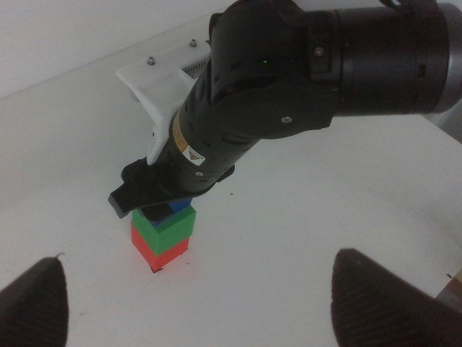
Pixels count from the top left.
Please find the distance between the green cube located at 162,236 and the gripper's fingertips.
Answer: ~34.1 centimeters
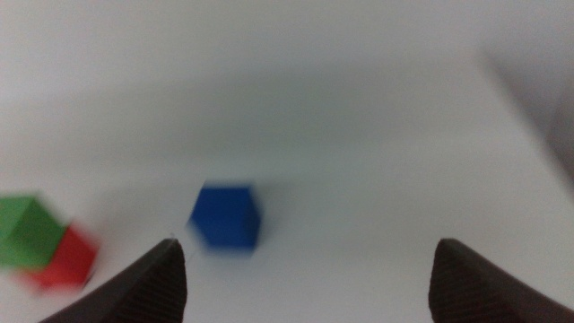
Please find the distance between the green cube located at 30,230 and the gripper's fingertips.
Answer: ~30.8 centimeters
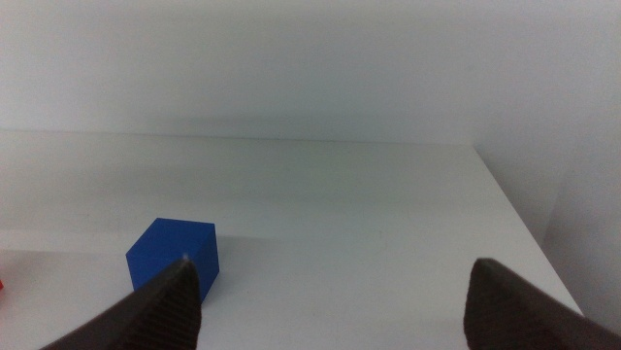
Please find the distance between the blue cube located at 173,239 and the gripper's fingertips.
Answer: ~25.2 centimeters
